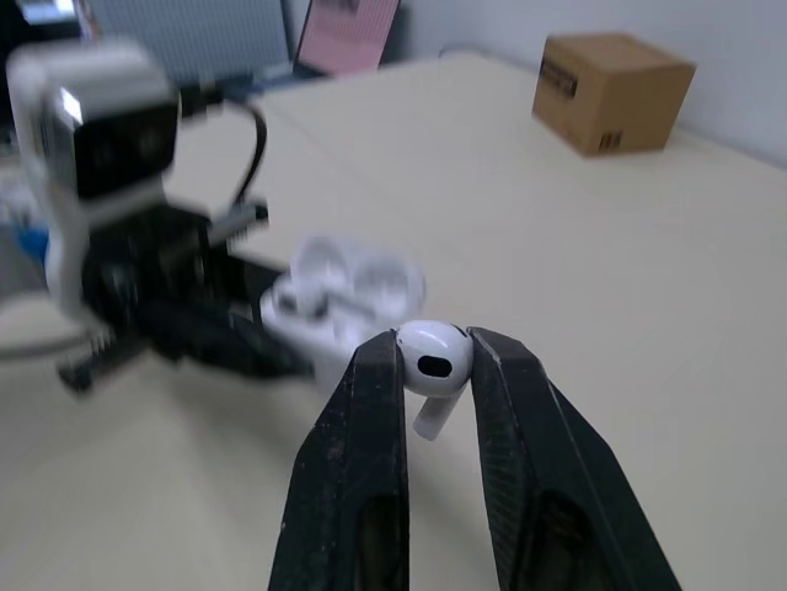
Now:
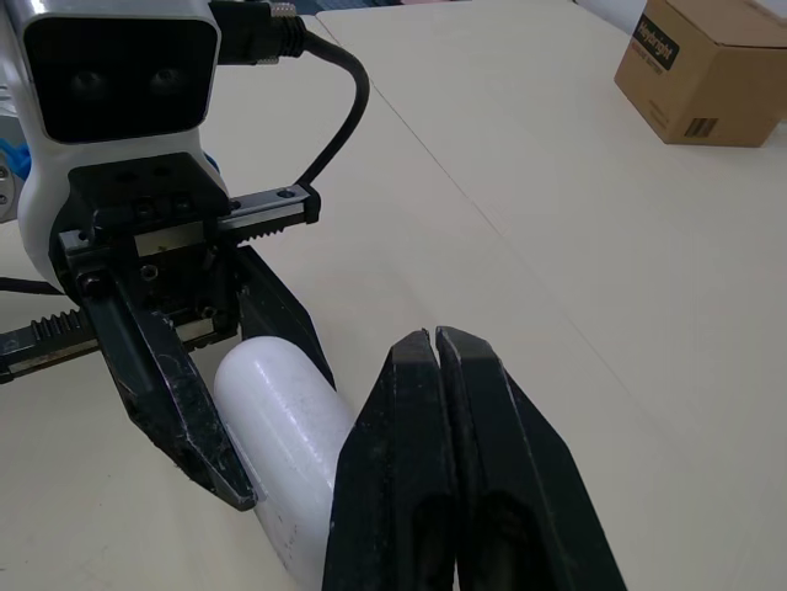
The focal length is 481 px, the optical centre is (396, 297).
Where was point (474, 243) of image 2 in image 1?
[431, 269]
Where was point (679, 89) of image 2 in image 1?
[585, 112]
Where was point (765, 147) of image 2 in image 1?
[667, 148]
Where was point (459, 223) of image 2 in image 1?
[415, 255]
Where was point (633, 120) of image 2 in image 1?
[554, 143]
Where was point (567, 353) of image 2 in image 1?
hidden
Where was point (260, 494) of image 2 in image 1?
moved
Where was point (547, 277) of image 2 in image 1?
[499, 287]
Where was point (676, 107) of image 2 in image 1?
[586, 127]
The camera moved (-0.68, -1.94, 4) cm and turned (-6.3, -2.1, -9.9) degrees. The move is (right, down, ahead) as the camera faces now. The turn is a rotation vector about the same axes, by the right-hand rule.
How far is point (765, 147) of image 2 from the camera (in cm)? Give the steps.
Same point in image 1: (667, 148)
Lens distortion: small
Without the rotation = (667, 148) rotated by (6.3, 2.1, 9.9) degrees = (729, 138)
Shift in x = 729 - 765 = -36 px
Pixels from centre = 729 - 396 = 333 px
Depth = (focal length * move right - pixels from centre * move ahead) / shift = (481 * (-0.68) - 333 * 4) / (-36) = (-327.08 - 1332) / (-36) = -1659.08 / (-36) = 46.1 cm
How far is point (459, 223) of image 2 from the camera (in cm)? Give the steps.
Same point in image 1: (415, 255)
Lens distortion: small
Without the rotation = (415, 255) rotated by (6.3, 2.1, 9.9) degrees = (445, 207)
Shift in y = 207 - 223 = -16 px
Pixels from centre = 207 - 297 = -90 px
Depth = (focal length * move down - pixels from centre * move ahead) / shift = (481 * (-1.94) - (-90) * 4) / (-16) = (-933.14 - (-360)) / (-16) = -573.14 / (-16) = 35.8 cm
